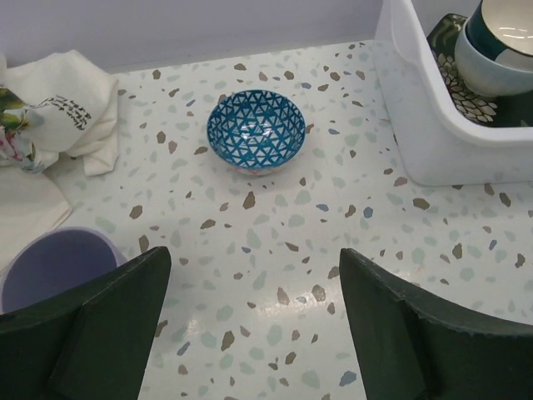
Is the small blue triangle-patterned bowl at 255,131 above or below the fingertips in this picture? above
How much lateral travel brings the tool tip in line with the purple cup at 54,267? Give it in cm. 17.6cm left
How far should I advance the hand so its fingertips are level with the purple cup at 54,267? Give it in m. roughly 0.062m
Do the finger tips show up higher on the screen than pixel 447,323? yes
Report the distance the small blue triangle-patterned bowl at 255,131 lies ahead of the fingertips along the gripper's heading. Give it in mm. roughly 282mm
